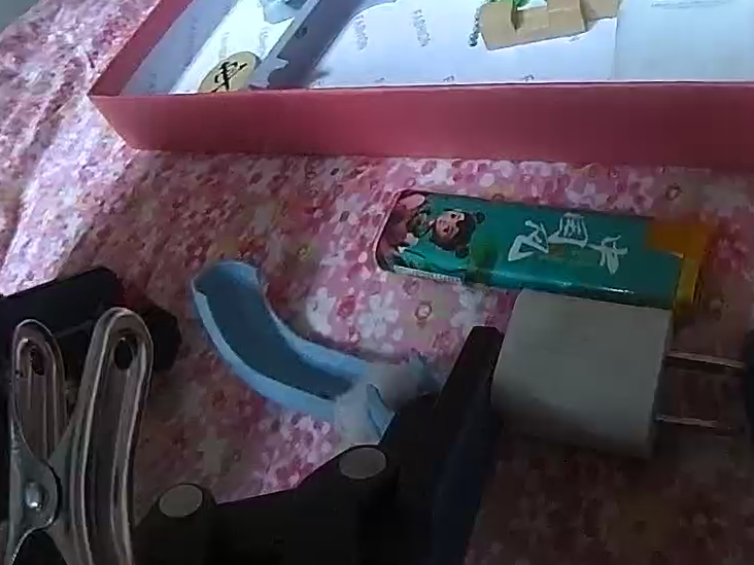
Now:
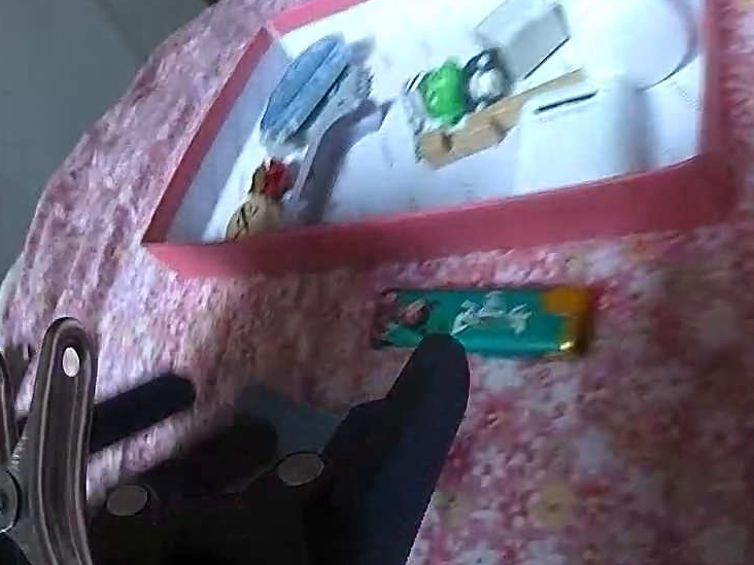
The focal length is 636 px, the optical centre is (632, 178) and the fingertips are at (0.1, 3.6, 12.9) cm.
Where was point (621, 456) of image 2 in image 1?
[743, 463]
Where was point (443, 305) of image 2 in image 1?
[493, 220]
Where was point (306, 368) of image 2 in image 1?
[275, 279]
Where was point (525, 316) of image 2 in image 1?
[620, 252]
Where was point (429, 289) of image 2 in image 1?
[470, 198]
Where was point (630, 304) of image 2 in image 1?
out of view
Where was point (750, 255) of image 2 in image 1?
out of view
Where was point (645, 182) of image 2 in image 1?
out of view
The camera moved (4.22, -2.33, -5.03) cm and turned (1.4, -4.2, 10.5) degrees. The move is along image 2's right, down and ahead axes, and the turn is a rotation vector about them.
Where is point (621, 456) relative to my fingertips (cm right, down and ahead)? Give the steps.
Same point in image 1: (743, 463)
Lens distortion: significant, but it mostly cancels in the depth
Without the rotation = (743, 463) rotated by (-1.4, 4.2, -10.5) degrees = (846, 457)
Parallax in x = 846 - 621 = 225 px
Pixels from centre = 846 - 632 = 214 px
Depth = (focal length * move right - pixels from centre * move ahead) / parallax = (636 * 4.22 - 214 * (-5.03)) / 225 = (2683.92 - (-1076.42)) / 225 = 3760.34 / 225 = 16.7 cm
Right of the camera ~ -0.3 cm
Down from the camera ~ 7.8 cm
Offset = (right, down, depth) - fingertips = (-0.3, 7.8, 16.7) - (0.1, 3.6, 12.9) = (-0.4, 4.2, 3.8) cm
Is that point where the fingertips would close? no
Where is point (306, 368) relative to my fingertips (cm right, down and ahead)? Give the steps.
Same point in image 1: (275, 279)
Lens distortion: too large to triangulate
Estimated depth ~ 21.2 cm
Right of the camera ~ -12.4 cm
Down from the camera ~ 7.3 cm
Offset = (right, down, depth) - fingertips = (-12.4, 7.3, 21.2) - (0.1, 3.6, 12.9) = (-12.5, 3.7, 8.3) cm
Is that point where the fingertips would close? no
